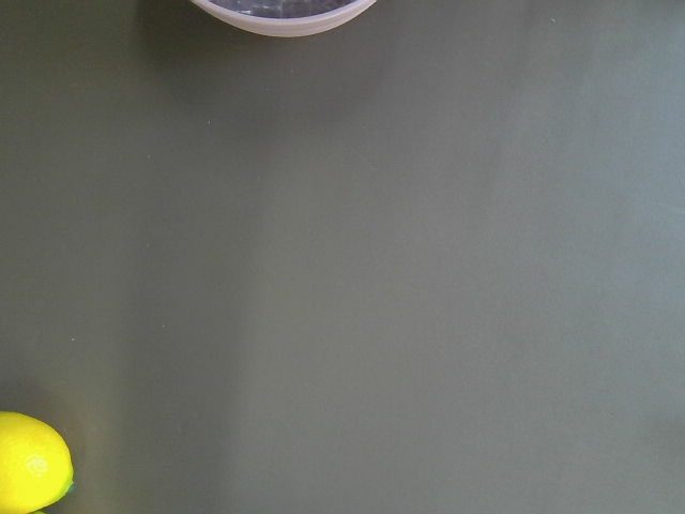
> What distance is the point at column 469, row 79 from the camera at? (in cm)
approximately 39.8 cm
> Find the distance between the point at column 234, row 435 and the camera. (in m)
approximately 0.403 m
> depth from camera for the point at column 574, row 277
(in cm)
approximately 41.0 cm
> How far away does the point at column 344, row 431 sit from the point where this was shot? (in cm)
approximately 40.8 cm
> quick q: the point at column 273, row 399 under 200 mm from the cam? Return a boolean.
false
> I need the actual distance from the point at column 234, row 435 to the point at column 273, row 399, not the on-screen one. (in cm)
approximately 4.3 cm
